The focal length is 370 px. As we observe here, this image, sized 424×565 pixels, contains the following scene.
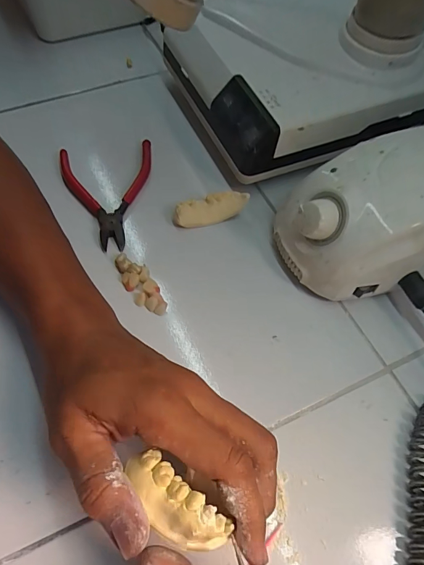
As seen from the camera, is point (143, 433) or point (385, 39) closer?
point (143, 433)

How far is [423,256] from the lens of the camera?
11.15 inches

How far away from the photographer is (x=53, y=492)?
0.714 feet

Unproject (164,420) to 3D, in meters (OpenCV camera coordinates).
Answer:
(-0.023, 0.067, 0.170)

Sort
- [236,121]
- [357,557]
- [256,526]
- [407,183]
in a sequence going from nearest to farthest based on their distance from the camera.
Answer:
[256,526]
[357,557]
[407,183]
[236,121]

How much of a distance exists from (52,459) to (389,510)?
22.6 centimetres

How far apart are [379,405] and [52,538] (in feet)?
0.792

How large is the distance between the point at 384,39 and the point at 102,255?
290 mm

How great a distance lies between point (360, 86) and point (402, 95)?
0.126 ft

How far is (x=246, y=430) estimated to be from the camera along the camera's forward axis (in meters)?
0.189

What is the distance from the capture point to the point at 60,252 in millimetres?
263

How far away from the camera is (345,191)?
27.8cm

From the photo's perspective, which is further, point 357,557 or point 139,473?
point 357,557

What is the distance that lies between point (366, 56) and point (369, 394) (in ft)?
0.912

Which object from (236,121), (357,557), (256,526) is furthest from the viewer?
(236,121)

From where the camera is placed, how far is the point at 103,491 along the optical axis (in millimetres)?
153

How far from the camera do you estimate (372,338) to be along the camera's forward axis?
30.0 cm

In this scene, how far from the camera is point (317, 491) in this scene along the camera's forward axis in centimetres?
23.6

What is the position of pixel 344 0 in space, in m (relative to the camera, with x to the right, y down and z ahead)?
(0.119, -0.255, 0.382)

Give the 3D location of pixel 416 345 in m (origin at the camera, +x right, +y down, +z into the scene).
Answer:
(0.162, 0.053, 0.301)

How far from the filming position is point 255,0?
381 mm
